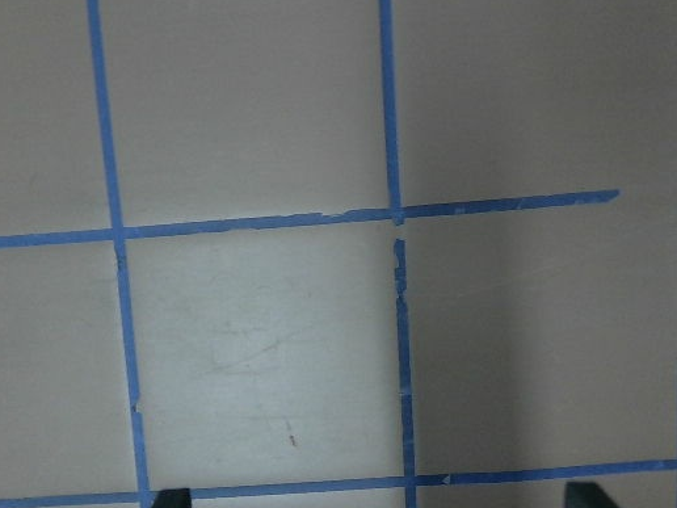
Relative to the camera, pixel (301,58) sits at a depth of 0.499 m.
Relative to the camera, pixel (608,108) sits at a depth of 0.501 m.
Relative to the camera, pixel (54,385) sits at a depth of 0.545 m.
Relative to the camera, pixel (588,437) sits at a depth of 0.544 m.
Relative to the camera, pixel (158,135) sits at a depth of 0.510 m.
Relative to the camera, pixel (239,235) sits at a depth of 0.522 m.
